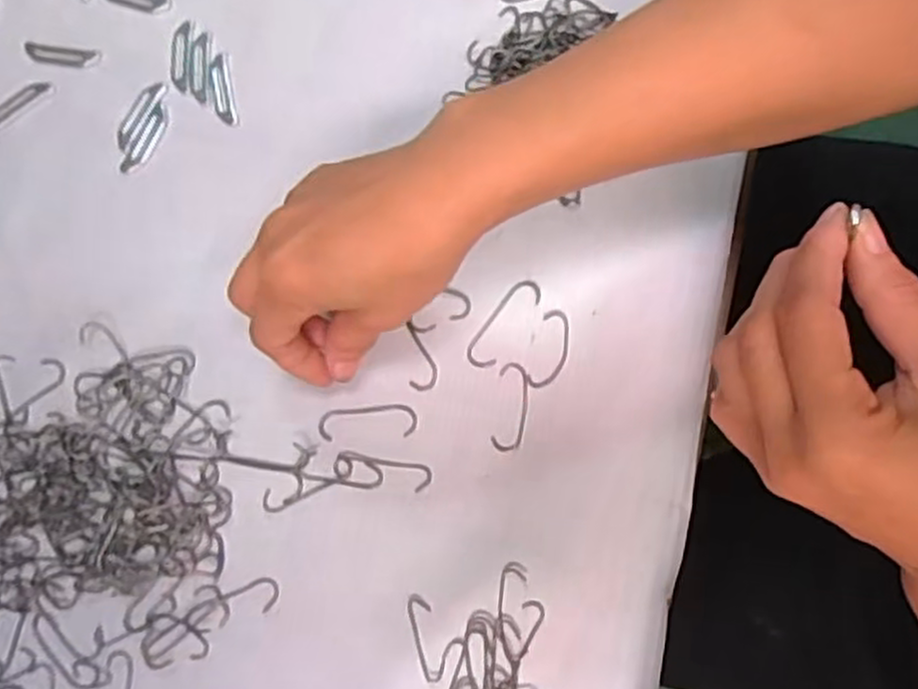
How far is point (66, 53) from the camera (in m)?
0.402
